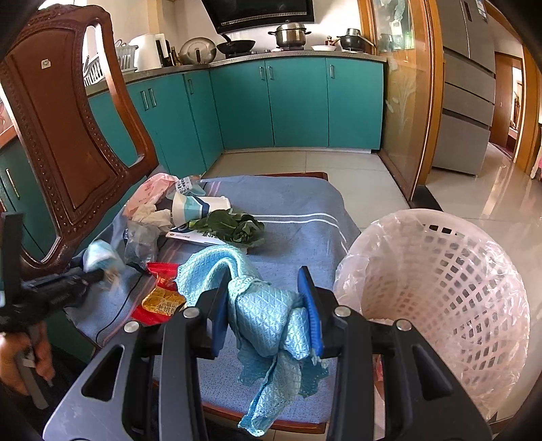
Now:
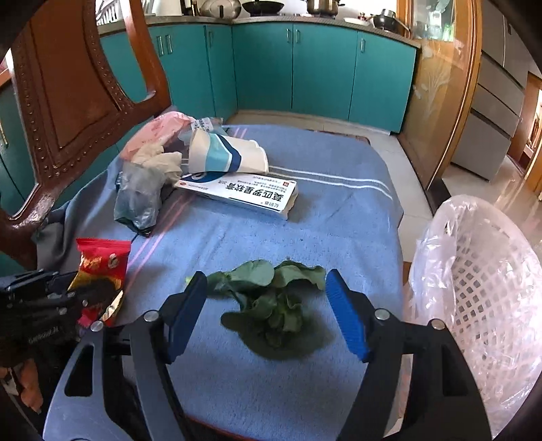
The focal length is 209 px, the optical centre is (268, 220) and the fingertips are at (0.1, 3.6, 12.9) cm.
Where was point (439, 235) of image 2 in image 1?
[355, 254]
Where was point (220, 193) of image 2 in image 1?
[198, 240]
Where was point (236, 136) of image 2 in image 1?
[211, 192]
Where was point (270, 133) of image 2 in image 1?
[238, 185]
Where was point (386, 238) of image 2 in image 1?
[323, 261]
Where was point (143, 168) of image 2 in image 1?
[142, 225]
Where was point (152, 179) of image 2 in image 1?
[150, 233]
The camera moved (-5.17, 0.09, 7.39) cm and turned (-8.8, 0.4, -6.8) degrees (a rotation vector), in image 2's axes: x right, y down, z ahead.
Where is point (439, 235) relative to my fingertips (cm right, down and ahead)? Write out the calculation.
Match in image 1: (355, 254)
Lens distortion: too large to triangulate
Estimated depth ≈ 12.2 cm
Right of the camera ≈ 13.4 cm
Down from the camera ≈ 1.2 cm
From the fingertips = (right, down, depth) − fingertips = (13.4, 1.2, 12.2) − (0.1, 3.6, 12.9) = (13.3, -2.4, -0.7) cm
Is that point where the fingertips would close? no
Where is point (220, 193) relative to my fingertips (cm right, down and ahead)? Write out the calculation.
Match in image 1: (198, 240)
Lens distortion: too large to triangulate
Estimated depth ≈ 20.8 cm
Right of the camera = (x − centre x) × depth / focal length = (220 − 268) × 20.8 / 209 = -4.8 cm
Down from the camera = (y − centre y) × depth / focal length = (193 − 220) × 20.8 / 209 = -2.7 cm
From the fingertips = (right, down, depth) − fingertips = (-4.8, -2.7, 20.8) − (0.1, 3.6, 12.9) = (-4.9, -6.3, 7.9) cm
Is that point where the fingertips would close? no
